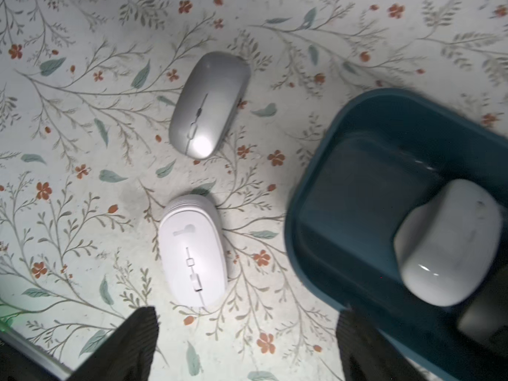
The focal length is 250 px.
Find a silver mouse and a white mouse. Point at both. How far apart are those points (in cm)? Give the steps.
Silver mouse: at (209, 104), depth ≈ 24.4 cm
White mouse: at (193, 249), depth ≈ 22.3 cm
Gap across the image ≈ 12.7 cm
Depth gap = 24.4 - 22.3 = 2.1 cm
Distance = √(gap across the image² + depth gap²) = √(12.7² + 2.1²) = 12.9 cm
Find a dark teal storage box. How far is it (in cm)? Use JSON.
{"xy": [363, 142], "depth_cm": 25.5}
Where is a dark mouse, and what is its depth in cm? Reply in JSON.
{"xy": [506, 299], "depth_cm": 20.4}
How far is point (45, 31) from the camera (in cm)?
29.4
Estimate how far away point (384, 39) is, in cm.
26.9
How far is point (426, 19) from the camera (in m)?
0.268
